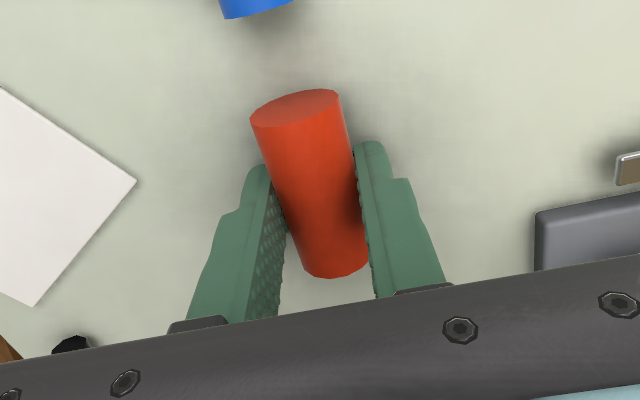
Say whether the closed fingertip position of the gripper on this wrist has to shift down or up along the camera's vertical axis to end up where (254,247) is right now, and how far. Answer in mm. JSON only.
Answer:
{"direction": "down", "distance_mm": 21}

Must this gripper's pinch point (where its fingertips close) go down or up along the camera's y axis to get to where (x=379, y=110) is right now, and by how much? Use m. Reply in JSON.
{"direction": "up", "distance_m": 0.022}

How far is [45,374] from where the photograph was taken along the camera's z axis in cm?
6.9

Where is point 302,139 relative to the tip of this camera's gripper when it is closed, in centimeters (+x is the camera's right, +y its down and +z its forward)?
(-0.5, -0.8, -3.6)

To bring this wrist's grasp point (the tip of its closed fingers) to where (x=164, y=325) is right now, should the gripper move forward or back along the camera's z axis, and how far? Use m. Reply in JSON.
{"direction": "forward", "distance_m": 0.043}

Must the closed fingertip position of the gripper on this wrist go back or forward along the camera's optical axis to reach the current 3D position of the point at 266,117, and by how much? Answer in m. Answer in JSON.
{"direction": "back", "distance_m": 0.029}

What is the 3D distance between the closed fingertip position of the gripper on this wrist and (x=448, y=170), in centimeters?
4.7

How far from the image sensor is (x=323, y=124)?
117mm

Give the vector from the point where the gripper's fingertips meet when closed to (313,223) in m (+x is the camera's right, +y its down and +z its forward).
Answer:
(-0.002, 0.016, -0.021)

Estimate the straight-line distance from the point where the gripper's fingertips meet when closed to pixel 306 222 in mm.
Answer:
26

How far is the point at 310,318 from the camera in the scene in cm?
6.6

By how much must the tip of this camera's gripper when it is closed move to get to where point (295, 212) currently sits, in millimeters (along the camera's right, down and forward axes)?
(-8, 13, -21)

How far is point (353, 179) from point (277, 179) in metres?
0.024

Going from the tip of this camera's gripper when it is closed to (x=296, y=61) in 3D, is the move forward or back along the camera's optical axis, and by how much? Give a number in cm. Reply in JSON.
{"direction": "back", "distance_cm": 2.1}

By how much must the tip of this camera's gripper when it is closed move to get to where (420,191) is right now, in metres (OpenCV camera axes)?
(0.038, 0.005, 0.005)

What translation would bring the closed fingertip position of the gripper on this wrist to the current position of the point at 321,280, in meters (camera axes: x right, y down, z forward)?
(0.001, 0.044, 0.029)

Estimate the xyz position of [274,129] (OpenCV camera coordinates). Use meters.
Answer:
(-0.013, -0.020, 0.116)

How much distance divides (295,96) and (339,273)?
0.199 feet

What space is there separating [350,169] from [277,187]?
0.024m

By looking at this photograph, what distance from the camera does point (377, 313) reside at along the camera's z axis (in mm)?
63
